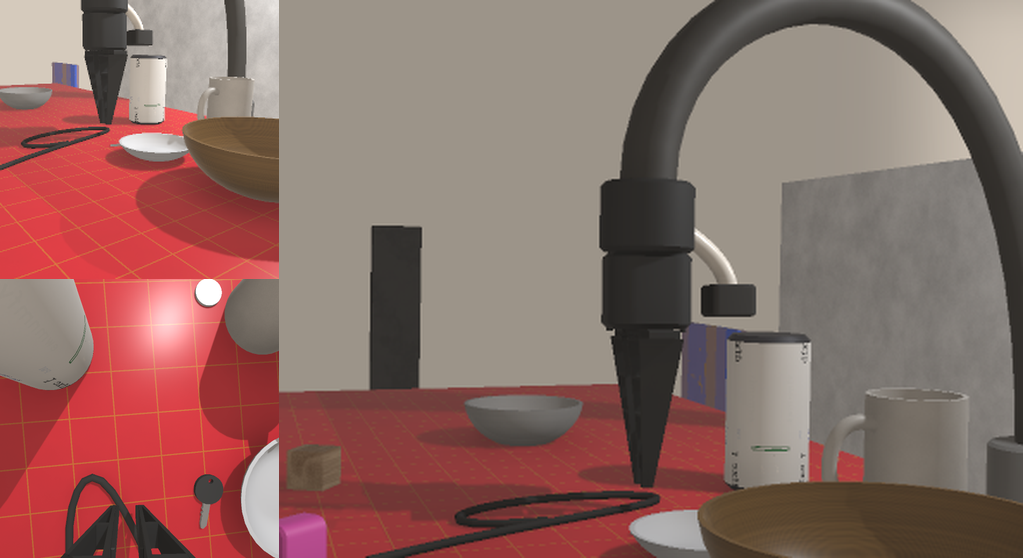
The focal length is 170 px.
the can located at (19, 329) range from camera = 5.3 cm
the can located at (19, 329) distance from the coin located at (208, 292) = 14.9 cm
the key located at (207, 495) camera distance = 14.0 cm
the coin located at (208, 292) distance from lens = 14.1 cm
